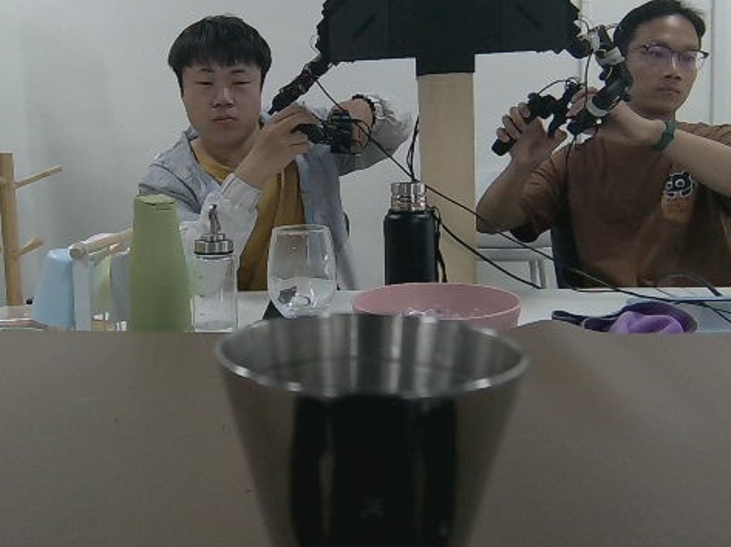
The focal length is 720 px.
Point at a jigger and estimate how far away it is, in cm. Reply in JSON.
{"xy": [370, 417], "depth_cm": 20.1}
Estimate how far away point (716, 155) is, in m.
1.389
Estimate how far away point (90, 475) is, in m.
0.411
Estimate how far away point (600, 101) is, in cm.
129.8
